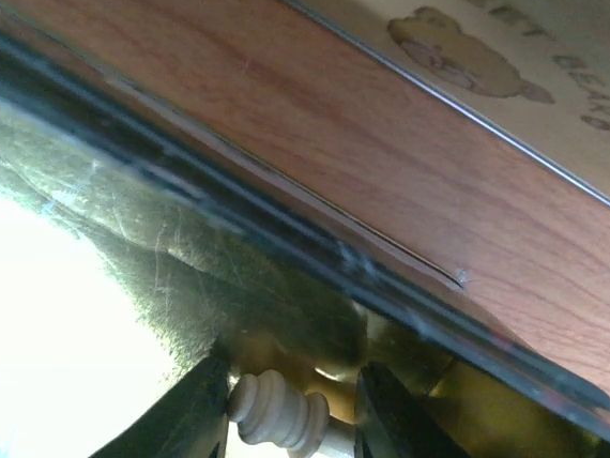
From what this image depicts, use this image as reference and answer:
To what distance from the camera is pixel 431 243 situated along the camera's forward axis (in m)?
0.099

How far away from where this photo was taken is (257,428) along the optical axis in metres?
0.087

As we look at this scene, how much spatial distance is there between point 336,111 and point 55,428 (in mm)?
98

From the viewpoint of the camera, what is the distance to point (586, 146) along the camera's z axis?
0.323 ft

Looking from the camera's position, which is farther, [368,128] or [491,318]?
[491,318]

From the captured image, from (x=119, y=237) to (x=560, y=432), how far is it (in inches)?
3.88

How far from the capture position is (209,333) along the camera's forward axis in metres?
0.096

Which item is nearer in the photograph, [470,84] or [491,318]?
[470,84]

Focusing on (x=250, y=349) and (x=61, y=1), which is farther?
(x=250, y=349)

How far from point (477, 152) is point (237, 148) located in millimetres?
54

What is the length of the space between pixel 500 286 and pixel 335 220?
0.049m

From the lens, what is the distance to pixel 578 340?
0.119 metres

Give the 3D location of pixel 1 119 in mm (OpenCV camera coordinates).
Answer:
(-54, -20, 73)

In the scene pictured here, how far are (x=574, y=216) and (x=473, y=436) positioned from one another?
59mm

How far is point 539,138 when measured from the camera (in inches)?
3.76

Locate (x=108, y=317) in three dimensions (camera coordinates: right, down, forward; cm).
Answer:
(-4.4, 2.0, 9.1)

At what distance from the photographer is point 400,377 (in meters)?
0.106

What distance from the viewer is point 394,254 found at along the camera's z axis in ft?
0.318

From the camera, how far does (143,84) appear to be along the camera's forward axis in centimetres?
7.5

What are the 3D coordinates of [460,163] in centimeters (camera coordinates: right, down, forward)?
(3.5, -1.5, 9.5)

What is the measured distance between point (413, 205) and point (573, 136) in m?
0.040
